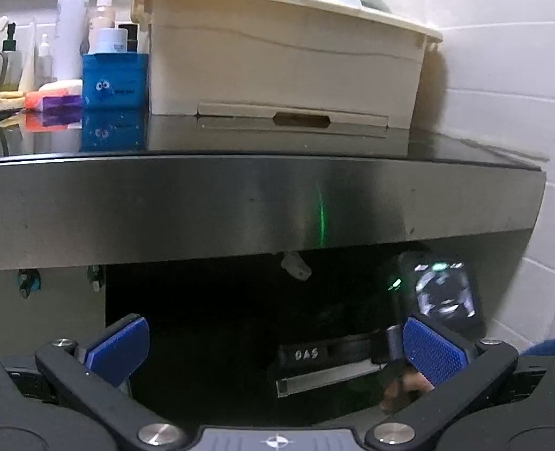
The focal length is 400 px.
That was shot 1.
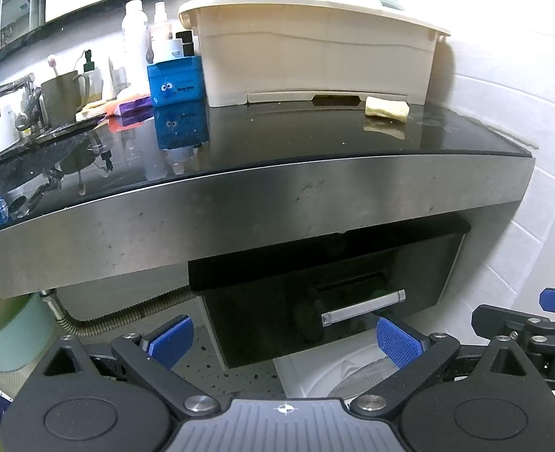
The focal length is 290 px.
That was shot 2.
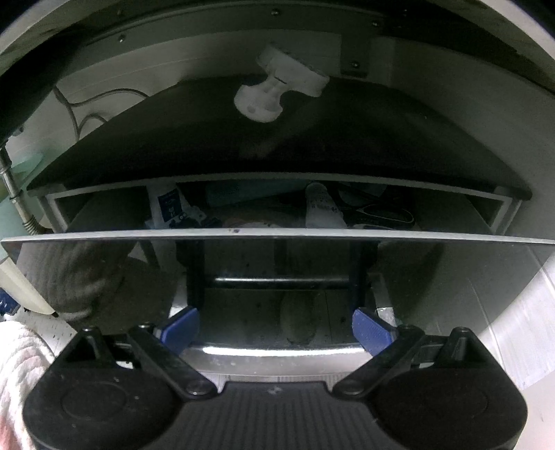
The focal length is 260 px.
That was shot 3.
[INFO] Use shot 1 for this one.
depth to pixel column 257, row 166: 262 mm
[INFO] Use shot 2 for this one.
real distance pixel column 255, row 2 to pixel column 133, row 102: 265 mm
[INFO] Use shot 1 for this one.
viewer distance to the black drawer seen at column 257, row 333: 400 mm
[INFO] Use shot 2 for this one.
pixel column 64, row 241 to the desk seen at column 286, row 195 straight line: 180 mm
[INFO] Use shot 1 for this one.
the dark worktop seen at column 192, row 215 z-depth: 257 mm
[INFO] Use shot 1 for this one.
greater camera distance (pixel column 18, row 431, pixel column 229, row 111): pixel column 229, row 111
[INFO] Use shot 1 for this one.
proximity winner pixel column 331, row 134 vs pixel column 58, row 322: pixel column 331, row 134
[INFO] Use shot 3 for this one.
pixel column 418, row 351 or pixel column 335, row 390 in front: pixel column 335, row 390
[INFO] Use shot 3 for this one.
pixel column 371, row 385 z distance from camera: 59 mm
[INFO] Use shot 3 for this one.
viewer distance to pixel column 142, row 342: 76 mm
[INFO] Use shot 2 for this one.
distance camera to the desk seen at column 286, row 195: 220 mm
